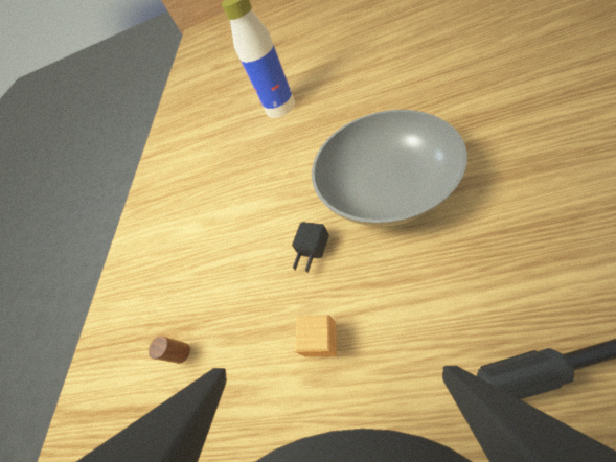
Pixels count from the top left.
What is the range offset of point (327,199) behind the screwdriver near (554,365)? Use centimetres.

Around 11.4 cm

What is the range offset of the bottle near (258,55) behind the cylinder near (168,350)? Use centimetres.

Around 10.5 cm

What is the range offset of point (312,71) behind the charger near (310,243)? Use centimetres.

Around 19.1 cm

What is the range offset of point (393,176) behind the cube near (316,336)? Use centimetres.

Around 8.3 cm

